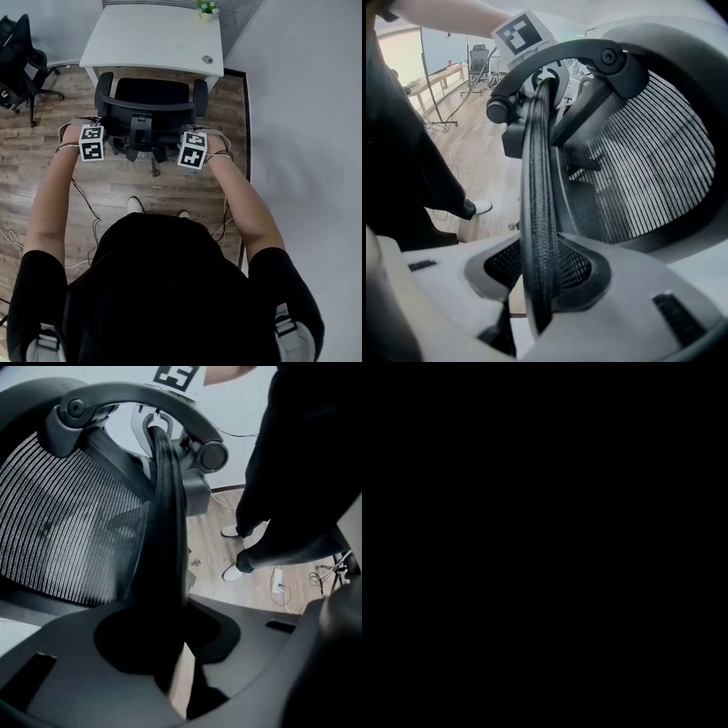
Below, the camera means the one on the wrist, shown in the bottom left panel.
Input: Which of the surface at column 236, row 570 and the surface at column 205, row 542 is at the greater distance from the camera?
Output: The surface at column 205, row 542
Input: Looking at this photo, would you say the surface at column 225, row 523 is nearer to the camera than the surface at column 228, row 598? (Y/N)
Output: N
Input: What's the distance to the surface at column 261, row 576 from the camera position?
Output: Around 37.2 inches
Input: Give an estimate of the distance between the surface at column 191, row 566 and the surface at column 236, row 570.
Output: Around 16.7 inches
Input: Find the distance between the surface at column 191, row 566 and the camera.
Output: Around 40.7 inches
